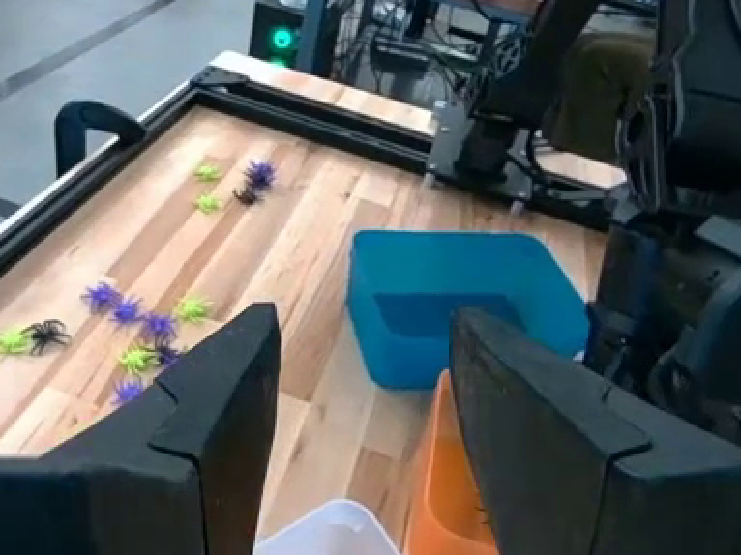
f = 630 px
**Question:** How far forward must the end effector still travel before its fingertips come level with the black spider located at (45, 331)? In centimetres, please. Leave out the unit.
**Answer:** 32.7

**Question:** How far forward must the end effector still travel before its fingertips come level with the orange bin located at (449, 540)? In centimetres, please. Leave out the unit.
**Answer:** 17.7

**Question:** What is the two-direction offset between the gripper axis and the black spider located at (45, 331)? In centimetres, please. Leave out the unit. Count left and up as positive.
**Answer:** [21.7, -18.4]

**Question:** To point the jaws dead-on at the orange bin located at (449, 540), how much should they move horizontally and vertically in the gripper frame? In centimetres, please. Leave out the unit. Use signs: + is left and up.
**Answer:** [-6.7, -23.4]

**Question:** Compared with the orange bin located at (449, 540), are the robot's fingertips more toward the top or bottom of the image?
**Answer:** top

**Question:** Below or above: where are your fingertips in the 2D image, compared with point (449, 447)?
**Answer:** above

